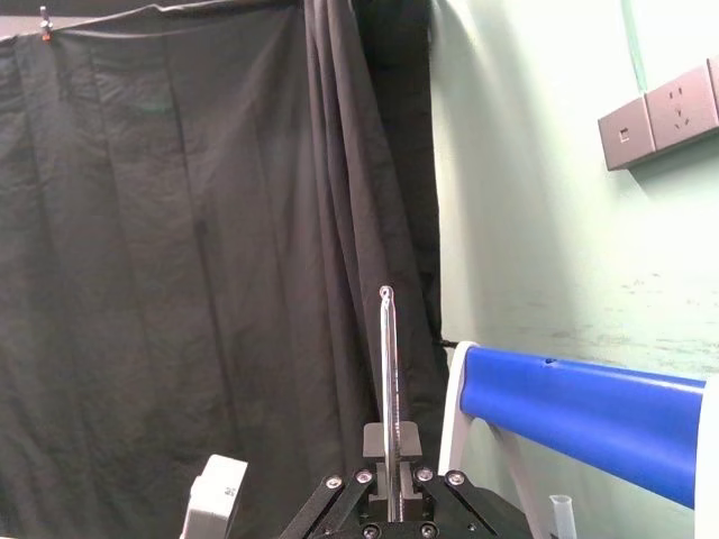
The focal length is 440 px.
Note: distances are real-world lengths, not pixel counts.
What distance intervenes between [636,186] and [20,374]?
142.1 centimetres

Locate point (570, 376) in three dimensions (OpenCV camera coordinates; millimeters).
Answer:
(158, 77, 338)

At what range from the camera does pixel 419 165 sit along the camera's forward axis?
3.911 ft

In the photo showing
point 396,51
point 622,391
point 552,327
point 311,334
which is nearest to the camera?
point 622,391

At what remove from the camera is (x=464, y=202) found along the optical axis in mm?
1197

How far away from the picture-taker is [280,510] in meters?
1.126

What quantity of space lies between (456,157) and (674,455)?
1046 mm

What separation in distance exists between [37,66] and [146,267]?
0.610m

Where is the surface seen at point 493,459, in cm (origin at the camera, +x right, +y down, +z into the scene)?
(34.1, 48.1, 115.4)

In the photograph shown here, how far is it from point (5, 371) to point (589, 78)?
4.796 ft

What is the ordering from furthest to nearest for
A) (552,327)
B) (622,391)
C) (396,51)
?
(396,51)
(552,327)
(622,391)

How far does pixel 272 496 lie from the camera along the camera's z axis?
112.7 centimetres

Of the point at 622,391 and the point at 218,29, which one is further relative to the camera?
the point at 218,29

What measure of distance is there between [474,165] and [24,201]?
117.0 cm

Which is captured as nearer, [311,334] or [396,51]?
[311,334]

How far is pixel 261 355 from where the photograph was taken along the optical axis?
3.746ft

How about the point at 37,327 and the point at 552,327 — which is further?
the point at 37,327

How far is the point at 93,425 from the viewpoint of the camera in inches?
43.86

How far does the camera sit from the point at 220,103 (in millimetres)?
1168

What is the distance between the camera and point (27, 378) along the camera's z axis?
1.111 meters

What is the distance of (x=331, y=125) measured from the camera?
3.218 feet

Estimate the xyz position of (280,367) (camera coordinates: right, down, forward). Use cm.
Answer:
(-21.5, 23.5, 114.2)

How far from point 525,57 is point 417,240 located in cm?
48.8
